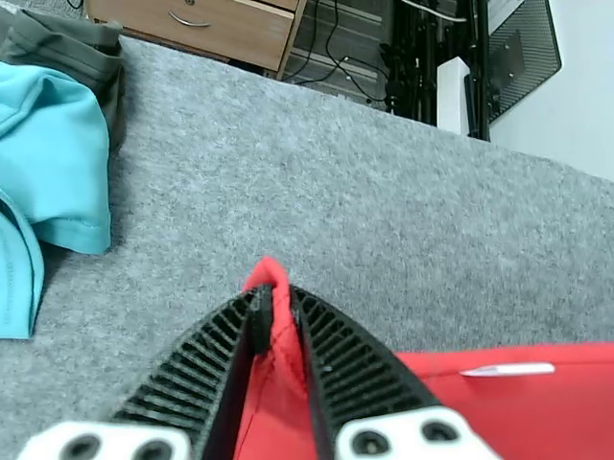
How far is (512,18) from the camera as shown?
0.937 m

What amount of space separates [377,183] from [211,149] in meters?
0.117

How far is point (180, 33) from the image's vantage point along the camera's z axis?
968 millimetres

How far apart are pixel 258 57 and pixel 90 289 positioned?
0.890 m

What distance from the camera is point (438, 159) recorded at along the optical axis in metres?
0.331

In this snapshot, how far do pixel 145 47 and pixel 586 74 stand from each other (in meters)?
0.752

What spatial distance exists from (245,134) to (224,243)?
0.259 ft

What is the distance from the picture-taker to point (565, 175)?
0.355 m

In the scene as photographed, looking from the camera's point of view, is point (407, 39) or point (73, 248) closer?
point (73, 248)

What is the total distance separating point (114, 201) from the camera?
257 mm

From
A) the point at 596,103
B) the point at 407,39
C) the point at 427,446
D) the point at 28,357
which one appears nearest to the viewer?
the point at 427,446

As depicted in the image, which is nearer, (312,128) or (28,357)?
(28,357)

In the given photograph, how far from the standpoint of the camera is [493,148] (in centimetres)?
34.9

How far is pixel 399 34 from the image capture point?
110.2cm

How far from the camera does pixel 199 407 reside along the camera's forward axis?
83 millimetres

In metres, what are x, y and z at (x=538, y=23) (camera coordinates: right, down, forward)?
(0.480, -0.399, 0.863)

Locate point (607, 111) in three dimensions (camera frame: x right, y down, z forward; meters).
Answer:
(0.496, -0.181, 0.693)

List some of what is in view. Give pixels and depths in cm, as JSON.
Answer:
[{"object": "dark olive garment", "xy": [58, 43], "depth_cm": 25.5}]
